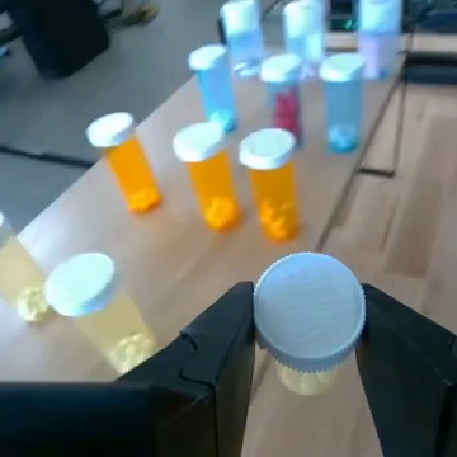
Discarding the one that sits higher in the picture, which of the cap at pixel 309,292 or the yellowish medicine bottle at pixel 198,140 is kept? the cap
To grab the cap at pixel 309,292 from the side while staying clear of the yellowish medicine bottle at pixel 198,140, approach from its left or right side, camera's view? right
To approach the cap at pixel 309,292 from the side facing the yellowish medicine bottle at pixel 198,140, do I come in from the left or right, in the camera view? left
